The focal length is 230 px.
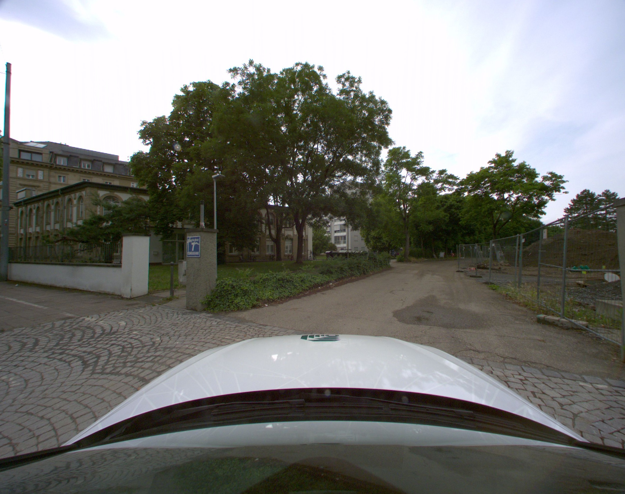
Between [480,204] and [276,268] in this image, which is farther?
[480,204]

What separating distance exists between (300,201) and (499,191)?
22.2m

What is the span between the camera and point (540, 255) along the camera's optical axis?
5.58 metres

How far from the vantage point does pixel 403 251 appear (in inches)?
1250

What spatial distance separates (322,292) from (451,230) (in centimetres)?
3943

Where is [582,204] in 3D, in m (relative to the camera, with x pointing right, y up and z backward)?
(70.10, 10.81, -61.77)

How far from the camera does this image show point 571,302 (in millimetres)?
4853

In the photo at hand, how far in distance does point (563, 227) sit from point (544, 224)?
1.13m

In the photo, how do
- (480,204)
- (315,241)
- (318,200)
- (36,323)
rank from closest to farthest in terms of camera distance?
(36,323)
(318,200)
(480,204)
(315,241)

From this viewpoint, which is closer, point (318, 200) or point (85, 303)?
point (85, 303)

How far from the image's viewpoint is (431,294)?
7652 mm

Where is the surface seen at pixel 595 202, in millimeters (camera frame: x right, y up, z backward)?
(70232, 10652, -58836)

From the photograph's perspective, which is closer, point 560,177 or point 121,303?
point 121,303

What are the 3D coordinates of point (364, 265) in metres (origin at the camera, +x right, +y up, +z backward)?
(2.96, -1.21, -14.60)

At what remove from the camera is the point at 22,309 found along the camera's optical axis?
598cm

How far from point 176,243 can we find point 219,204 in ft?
43.5

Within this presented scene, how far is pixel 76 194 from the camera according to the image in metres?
23.0

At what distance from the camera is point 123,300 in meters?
6.79

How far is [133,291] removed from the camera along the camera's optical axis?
6.93 meters

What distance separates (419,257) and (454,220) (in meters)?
10.2

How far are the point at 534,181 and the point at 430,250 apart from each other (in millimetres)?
19104

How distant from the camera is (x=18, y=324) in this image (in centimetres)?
480

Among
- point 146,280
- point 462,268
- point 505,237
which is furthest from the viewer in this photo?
point 462,268
